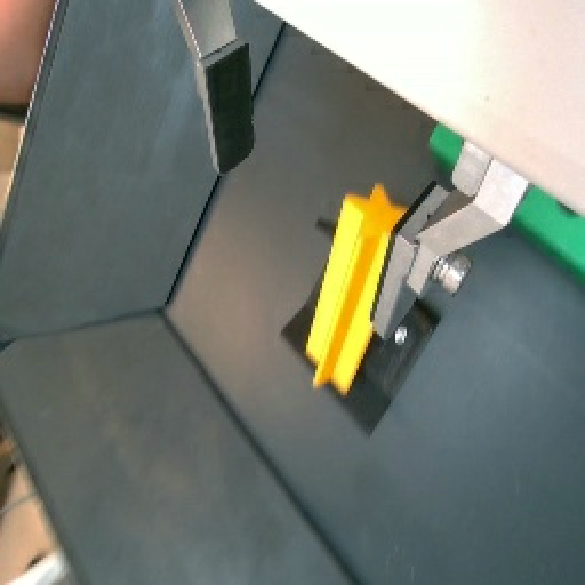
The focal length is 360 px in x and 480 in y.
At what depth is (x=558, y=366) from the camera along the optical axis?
301 mm

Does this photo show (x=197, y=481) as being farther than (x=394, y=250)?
Yes

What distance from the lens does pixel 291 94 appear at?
0.413 meters

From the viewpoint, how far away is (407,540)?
361 mm

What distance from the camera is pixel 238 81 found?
14.1 cm

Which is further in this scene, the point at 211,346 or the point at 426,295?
the point at 211,346

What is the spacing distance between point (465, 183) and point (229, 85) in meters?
0.091

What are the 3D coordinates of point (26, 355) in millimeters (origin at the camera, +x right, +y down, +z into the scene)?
(-353, 64, 480)

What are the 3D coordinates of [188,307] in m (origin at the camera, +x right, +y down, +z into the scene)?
(-0.134, 0.016, 0.492)

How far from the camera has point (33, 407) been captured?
44.9 cm

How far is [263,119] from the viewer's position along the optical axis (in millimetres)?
430

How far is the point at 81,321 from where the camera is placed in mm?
498

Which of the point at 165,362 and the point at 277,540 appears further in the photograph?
the point at 165,362

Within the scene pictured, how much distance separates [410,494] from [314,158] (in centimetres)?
28.6

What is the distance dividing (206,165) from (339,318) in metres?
0.252

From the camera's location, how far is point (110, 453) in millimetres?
427

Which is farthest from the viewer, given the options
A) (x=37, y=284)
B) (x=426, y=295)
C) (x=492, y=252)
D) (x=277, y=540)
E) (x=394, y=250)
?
(x=37, y=284)

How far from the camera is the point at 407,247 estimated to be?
109mm

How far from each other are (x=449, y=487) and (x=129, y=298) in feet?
1.408

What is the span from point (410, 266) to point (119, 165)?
0.419 m

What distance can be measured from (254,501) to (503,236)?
33.2 cm

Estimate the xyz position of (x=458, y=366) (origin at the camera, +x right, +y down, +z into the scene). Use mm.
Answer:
(164, 53, 337)

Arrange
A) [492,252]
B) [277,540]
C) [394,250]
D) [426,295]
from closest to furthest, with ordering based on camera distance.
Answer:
[394,250] → [492,252] → [426,295] → [277,540]
